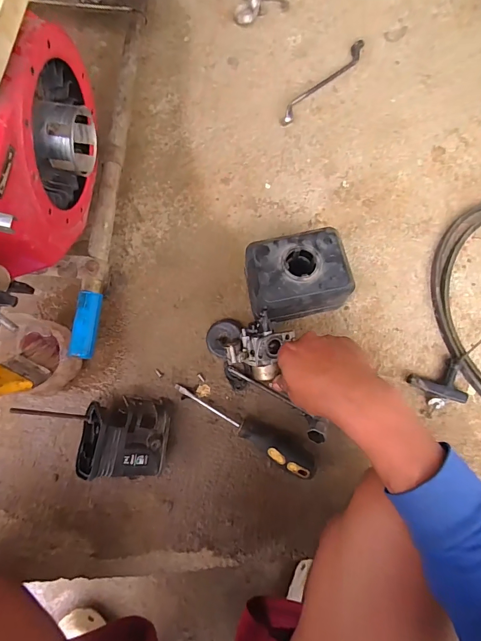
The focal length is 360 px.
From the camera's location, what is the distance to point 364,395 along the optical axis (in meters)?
0.316

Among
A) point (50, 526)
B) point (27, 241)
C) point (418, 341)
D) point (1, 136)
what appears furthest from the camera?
point (418, 341)

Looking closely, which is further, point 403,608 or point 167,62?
point 167,62

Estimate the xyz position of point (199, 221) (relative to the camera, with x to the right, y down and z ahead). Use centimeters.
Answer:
(-6.2, -15.0, 53.7)

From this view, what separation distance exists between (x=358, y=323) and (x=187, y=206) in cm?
30.7

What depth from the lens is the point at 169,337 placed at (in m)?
0.505

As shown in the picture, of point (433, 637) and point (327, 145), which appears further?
point (327, 145)

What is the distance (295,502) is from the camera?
0.483 metres

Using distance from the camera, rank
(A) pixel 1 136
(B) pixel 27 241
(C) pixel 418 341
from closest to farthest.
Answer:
(A) pixel 1 136 → (B) pixel 27 241 → (C) pixel 418 341

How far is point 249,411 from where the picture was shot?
1.611ft

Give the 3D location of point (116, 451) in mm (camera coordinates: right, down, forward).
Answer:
(-140, 147, 412)

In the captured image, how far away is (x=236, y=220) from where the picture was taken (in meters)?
0.543

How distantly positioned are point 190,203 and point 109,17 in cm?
37.9

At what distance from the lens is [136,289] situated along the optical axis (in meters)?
0.511

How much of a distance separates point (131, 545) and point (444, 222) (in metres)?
0.633

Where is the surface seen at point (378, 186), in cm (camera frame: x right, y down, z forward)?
(21.7, -21.3, 57.1)

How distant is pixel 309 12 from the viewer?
2.045 ft

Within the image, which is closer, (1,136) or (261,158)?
(1,136)

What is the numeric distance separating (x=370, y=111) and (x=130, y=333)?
0.532 metres

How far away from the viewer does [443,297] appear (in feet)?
1.761

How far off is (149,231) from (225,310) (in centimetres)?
16.5

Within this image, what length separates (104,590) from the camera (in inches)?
25.70

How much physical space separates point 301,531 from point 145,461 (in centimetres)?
22.0
